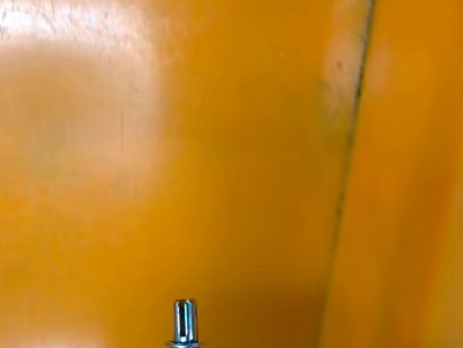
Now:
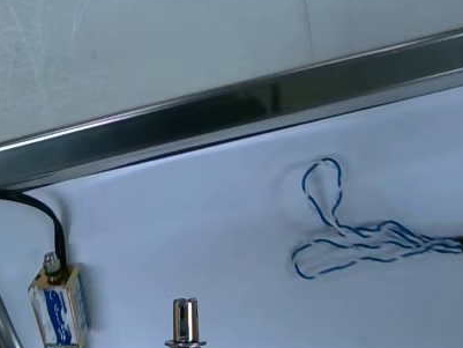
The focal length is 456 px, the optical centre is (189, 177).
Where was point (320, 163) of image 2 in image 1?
out of view
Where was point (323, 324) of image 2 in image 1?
out of view
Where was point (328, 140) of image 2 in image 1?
out of view
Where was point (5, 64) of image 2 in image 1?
out of view
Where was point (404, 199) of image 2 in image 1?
out of view
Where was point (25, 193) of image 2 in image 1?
out of view
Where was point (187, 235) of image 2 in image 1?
out of view
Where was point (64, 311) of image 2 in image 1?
out of view
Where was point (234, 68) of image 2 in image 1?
out of view
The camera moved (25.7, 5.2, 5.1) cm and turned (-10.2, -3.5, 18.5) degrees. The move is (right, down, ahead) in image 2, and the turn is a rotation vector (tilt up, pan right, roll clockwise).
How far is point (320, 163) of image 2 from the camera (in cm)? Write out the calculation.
Same point in image 1: out of view, so can't triangulate
Depth: about 16.6 cm
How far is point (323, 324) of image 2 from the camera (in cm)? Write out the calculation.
Same point in image 1: out of view, so can't triangulate
Depth: about 18.8 cm
